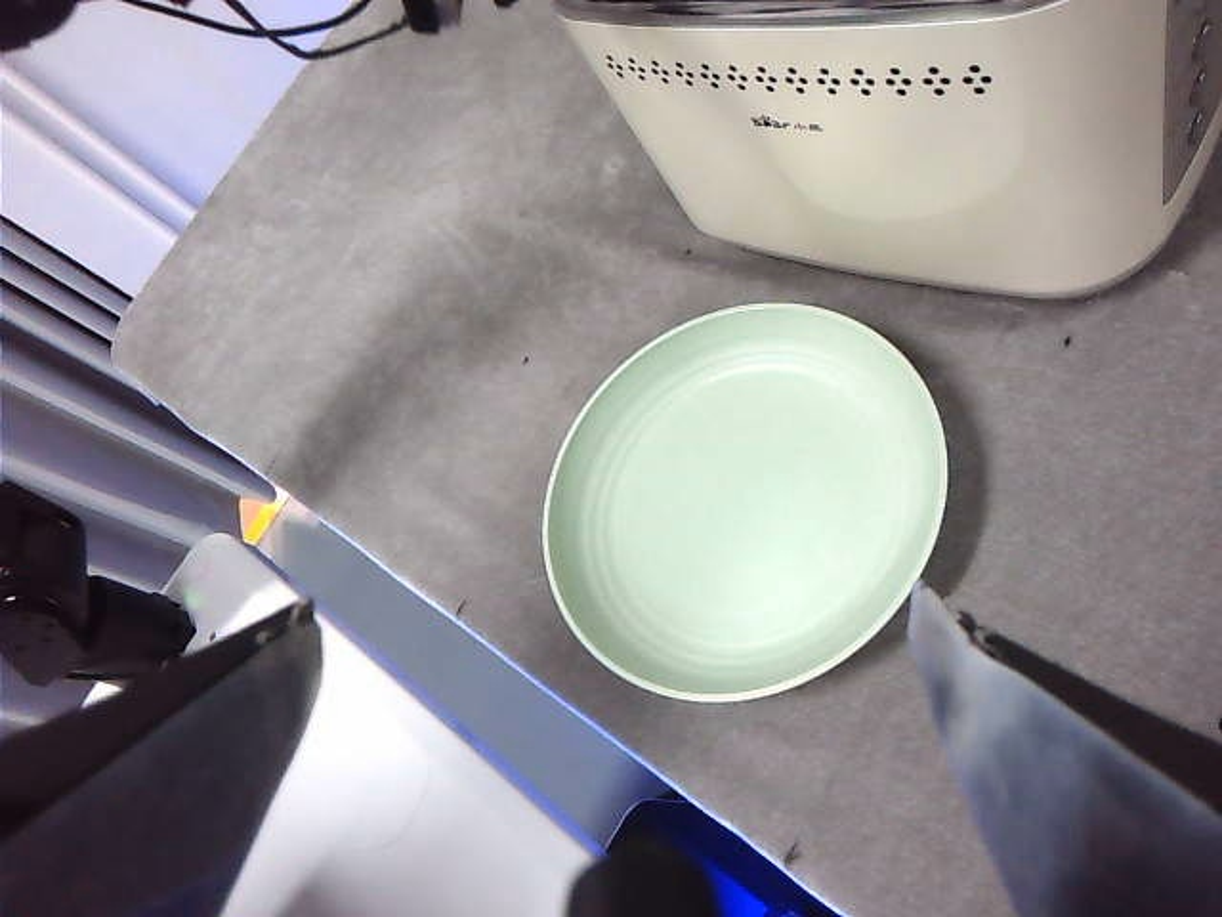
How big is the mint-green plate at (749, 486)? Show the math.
Actual size ≈ 19.5 cm
Edge pixels: (594, 653), (896, 351)
Apparent size = √((896 − 594)² + (653 − 351)²) = 427 px
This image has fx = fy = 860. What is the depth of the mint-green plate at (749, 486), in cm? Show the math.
Distance = focal length × actual size / apparent size = 860 × 19.5 / 427 = 39.3 cm
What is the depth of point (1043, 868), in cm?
10.2
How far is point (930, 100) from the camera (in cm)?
29.7
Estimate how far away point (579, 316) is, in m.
0.528
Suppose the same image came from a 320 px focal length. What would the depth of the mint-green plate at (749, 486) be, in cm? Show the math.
Distance = focal length × actual size / apparent size = 320 × 19.5 / 427 = 14.6 cm
